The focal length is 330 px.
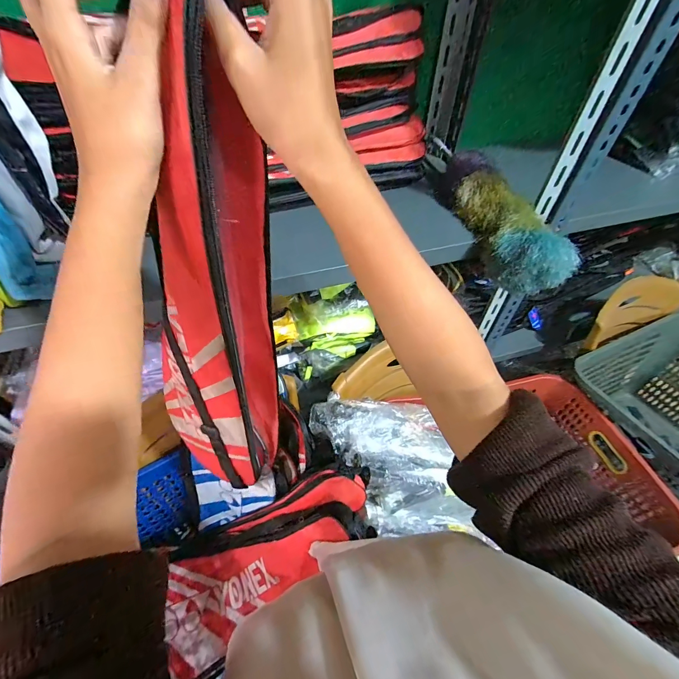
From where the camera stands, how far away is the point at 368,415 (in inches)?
26.54

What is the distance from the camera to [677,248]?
49.87 inches

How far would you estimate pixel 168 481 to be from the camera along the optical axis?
761 mm

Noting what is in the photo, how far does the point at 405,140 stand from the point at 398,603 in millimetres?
747

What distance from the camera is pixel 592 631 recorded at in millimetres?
160

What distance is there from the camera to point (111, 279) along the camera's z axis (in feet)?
0.69

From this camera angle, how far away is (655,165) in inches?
31.60

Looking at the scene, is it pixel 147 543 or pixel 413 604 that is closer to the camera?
pixel 413 604

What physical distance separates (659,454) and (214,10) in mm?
1087

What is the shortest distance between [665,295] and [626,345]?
0.20 meters

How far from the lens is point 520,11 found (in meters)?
0.59

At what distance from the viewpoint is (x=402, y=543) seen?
0.28m

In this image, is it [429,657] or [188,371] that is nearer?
[429,657]

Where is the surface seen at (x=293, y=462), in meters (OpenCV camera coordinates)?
(-0.085, 0.228, 0.615)

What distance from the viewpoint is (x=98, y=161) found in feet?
0.64

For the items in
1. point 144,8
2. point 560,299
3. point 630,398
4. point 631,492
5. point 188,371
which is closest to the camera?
point 144,8

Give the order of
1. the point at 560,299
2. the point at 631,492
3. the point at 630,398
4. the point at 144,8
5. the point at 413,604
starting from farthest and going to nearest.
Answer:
the point at 630,398
the point at 560,299
the point at 631,492
the point at 413,604
the point at 144,8

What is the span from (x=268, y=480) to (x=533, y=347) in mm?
985

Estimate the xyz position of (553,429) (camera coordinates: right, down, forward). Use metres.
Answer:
(0.163, 0.068, 0.252)

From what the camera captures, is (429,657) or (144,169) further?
(144,169)

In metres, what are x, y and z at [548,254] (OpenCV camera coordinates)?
(0.317, -0.129, 0.504)

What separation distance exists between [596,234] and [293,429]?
138.3 cm

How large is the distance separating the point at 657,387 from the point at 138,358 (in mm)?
1664
